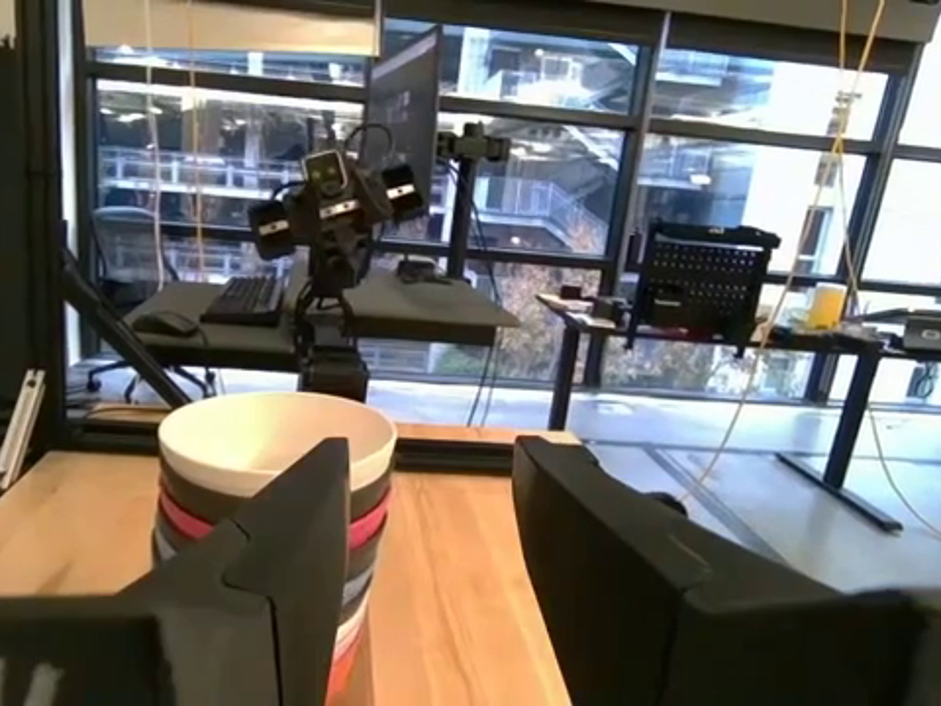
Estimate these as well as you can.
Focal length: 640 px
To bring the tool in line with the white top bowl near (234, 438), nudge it left.
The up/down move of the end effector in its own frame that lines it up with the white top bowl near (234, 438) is 16 cm down.
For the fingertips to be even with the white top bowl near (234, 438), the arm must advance 31 cm.
